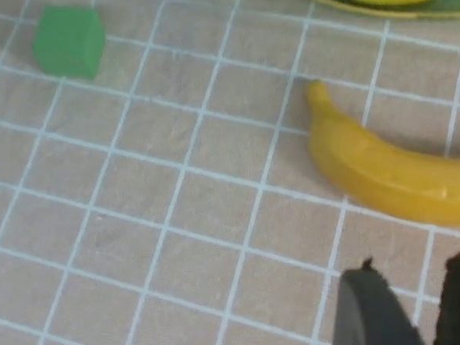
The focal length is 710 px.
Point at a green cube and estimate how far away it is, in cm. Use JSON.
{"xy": [69, 41], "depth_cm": 43.9}
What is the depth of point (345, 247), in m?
0.401
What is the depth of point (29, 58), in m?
0.481
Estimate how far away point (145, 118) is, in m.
0.450
